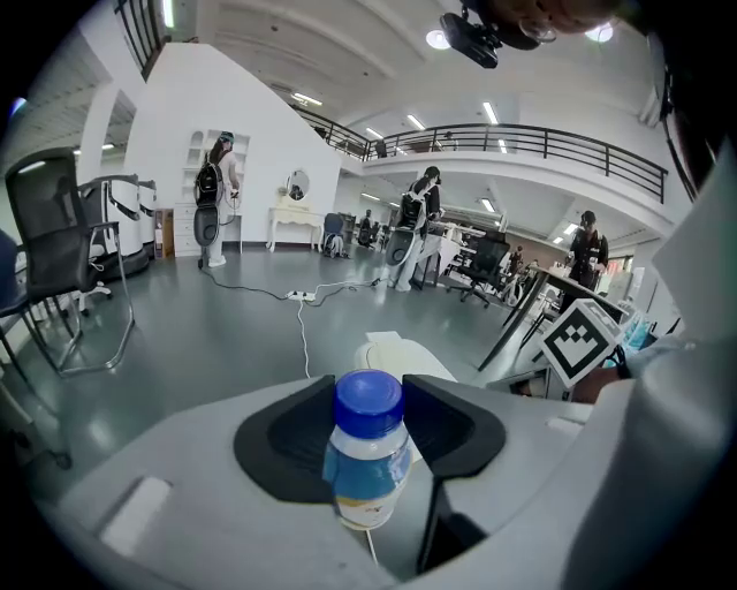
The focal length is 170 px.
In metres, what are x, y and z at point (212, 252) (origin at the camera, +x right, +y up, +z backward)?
(-1.847, 0.459, -1.653)

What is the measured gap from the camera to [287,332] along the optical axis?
100.5 cm

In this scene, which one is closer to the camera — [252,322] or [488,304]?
[252,322]

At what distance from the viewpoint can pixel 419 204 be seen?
1.829 meters

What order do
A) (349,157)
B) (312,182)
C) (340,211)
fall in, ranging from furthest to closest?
1. (340,211)
2. (349,157)
3. (312,182)

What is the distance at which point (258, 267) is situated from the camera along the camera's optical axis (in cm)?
194.3

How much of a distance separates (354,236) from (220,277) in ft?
21.261

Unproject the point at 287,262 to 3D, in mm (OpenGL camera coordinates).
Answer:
(-1154, 422, -2371)

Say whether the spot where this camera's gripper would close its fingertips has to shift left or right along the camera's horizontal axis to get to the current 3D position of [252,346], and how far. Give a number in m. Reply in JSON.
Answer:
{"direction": "left", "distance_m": 0.629}

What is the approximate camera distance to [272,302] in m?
1.285

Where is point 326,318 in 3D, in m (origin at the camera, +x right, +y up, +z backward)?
(-0.300, -0.201, -1.255)

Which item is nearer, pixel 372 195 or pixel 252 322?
pixel 252 322

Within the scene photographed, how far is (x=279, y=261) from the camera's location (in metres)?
2.376

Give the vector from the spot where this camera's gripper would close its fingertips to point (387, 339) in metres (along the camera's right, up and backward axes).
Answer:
(0.048, -0.081, -0.366)

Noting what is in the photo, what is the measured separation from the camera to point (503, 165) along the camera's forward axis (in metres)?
2.428

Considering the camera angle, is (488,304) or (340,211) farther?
(340,211)

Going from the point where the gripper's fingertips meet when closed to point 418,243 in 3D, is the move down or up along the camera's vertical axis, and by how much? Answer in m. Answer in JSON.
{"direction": "up", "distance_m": 0.637}

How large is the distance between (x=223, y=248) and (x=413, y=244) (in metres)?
3.041

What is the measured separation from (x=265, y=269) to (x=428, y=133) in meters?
5.488

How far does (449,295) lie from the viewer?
2.490m

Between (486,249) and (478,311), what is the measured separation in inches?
43.88

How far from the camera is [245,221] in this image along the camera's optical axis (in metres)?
2.594

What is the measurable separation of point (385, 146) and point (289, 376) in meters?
6.750

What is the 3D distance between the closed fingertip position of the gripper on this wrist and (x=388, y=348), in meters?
0.355

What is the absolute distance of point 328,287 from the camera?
1.823 metres

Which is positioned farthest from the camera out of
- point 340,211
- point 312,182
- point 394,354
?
point 340,211

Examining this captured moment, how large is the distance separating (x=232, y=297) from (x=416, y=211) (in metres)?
2.041
